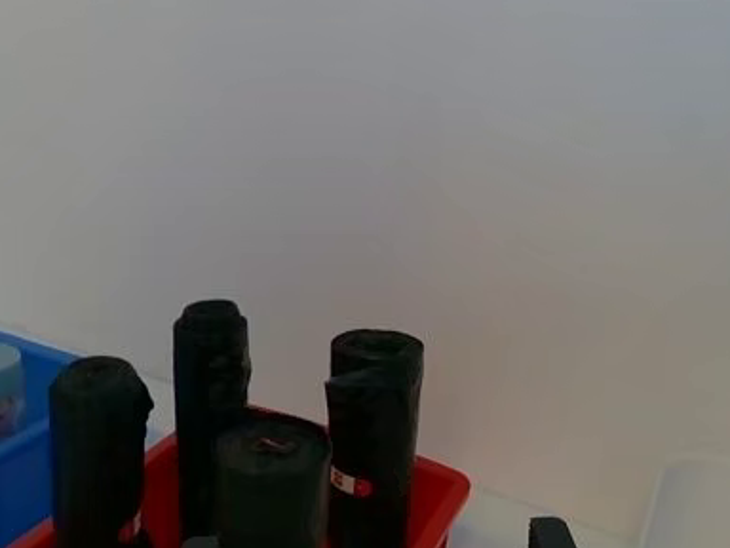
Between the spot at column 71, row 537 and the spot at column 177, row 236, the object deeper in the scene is the spot at column 177, row 236.
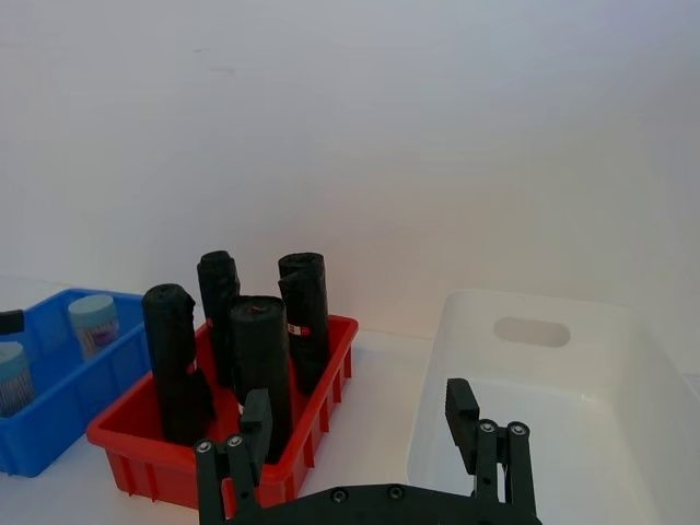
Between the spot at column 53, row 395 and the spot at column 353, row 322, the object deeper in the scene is the spot at column 353, row 322.
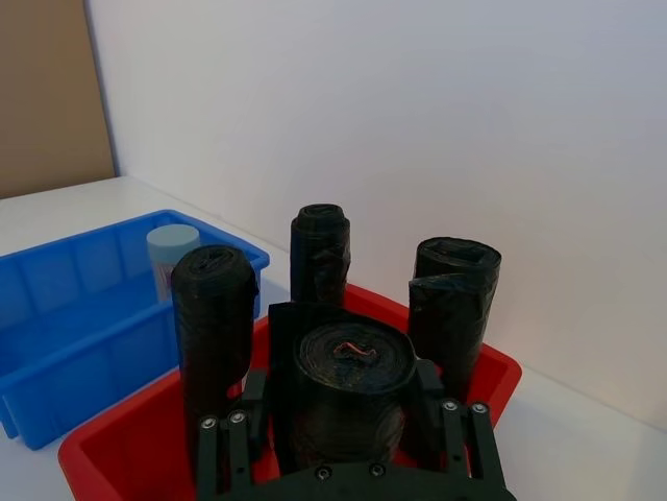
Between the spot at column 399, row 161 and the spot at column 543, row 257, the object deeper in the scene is the spot at column 399, row 161.
